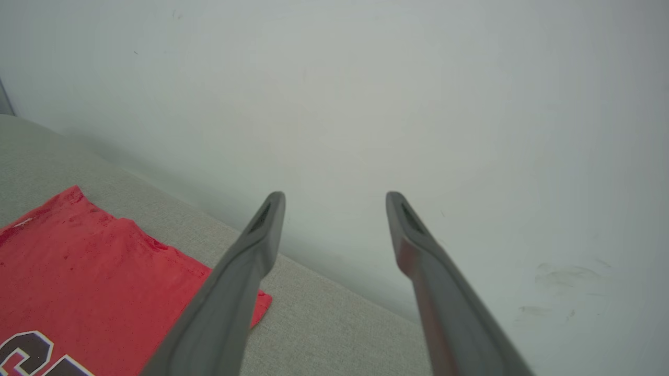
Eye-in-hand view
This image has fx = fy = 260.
Between the surface at (208, 114) and the pale wall at (366, 78), the one more in the foreground is the pale wall at (366, 78).
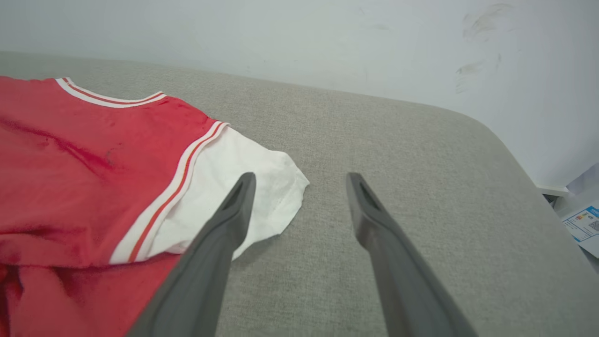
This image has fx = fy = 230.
Between the garment at (84, 168) and the pale wall at (281, 42), the one more in the foreground is the garment.
